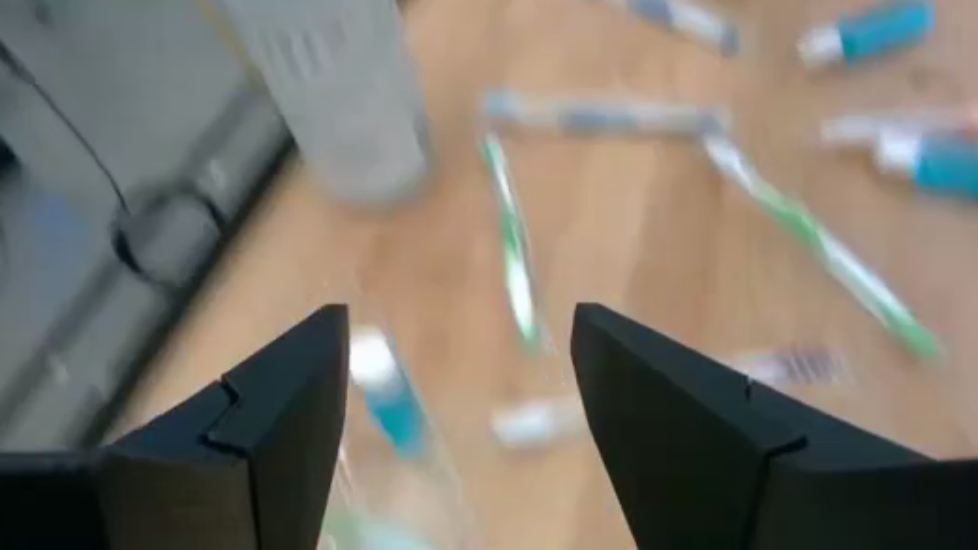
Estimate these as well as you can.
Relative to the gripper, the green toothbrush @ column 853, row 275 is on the right.
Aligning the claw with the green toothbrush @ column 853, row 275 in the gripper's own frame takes 0.247 m right and 0.092 m down.
